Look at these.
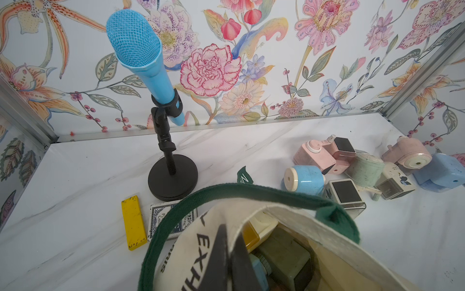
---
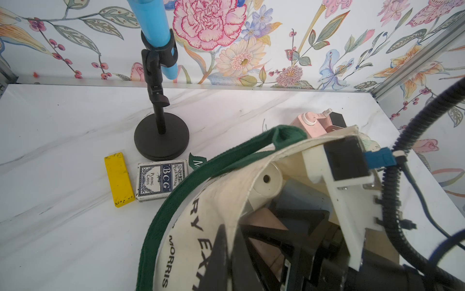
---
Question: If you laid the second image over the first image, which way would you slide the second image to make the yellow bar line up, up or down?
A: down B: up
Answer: A

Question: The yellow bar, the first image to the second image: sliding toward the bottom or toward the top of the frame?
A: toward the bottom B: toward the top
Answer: B

